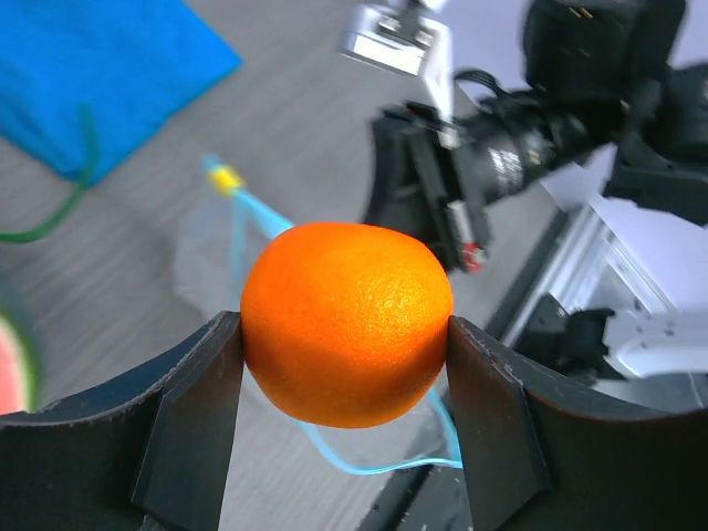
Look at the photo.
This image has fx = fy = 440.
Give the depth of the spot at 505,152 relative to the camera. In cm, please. Maybe 25 cm.
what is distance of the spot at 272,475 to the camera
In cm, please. It's about 45 cm away.
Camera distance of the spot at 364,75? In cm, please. Its depth is about 61 cm.
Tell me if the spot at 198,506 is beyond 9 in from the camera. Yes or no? No
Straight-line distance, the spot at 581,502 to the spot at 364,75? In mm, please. 628 mm
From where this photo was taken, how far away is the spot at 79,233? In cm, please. The spot at 79,233 sits about 42 cm away.
